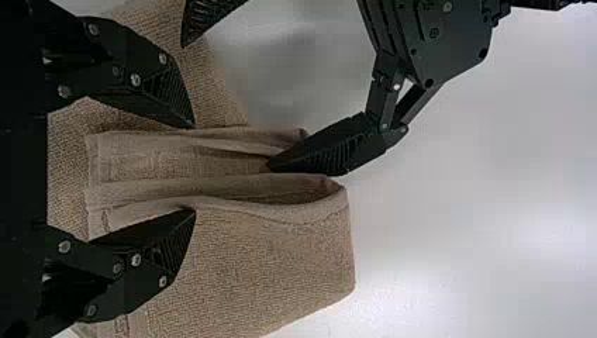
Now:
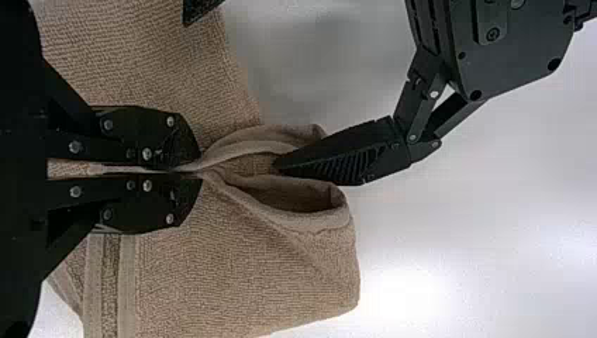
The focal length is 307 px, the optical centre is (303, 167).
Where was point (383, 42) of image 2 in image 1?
[345, 55]
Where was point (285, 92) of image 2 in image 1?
[264, 103]
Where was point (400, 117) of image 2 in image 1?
[371, 111]
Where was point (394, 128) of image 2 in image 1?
[368, 121]
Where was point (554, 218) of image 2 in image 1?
[509, 197]
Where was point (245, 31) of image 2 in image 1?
[224, 52]
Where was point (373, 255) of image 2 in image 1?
[359, 247]
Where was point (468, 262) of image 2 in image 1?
[443, 245]
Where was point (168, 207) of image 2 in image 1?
moved
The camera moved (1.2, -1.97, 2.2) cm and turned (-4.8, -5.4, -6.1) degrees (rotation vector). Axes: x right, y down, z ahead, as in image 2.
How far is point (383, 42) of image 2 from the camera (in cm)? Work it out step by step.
In image 1: (345, 55)
Lens distortion: small
With the camera's turn undone = (345, 55) rotated by (4.8, 5.4, 6.1) degrees = (391, 29)
Parallax in y = 29 − 42 = -13 px
Pixels from centre = 29 − 167 = -138 px
Depth = (focal length × move down − pixels from centre × move ahead) ÷ parallax = (307 × (-1.97) − (-138) × 2.2) ÷ (-13) = (-604.79 − (-303.6)) ÷ (-13) = -301.19 ÷ (-13) = 23.2 cm
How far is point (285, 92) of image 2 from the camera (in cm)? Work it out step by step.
In image 1: (264, 103)
Lens distortion: small
With the camera's turn undone = (264, 103) rotated by (4.8, 5.4, 6.1) degrees = (301, 74)
Parallax in y = 74 − 92 = -18 px
Pixels from centre = 74 − 167 = -93 px
Depth = (focal length × move down − pixels from centre × move ahead) ÷ parallax = (307 × (-1.97) − (-93) × 2.2) ÷ (-18) = (-604.79 − (-204.6)) ÷ (-18) = -400.19 ÷ (-18) = 22.2 cm
